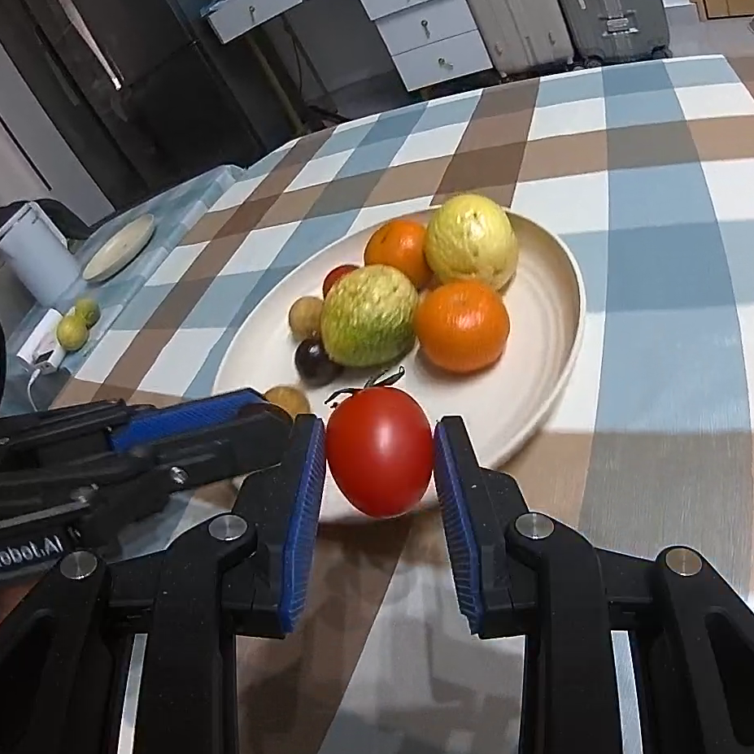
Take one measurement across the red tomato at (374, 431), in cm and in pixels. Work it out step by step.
Real size: about 3.5 cm
Edge pixels: (358, 387), (404, 513)
Size in pixels = sqrt((404 - 358)^2 + (513 - 387)^2) = 134 px
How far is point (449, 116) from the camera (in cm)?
47.9
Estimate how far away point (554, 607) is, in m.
0.06
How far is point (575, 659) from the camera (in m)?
0.05
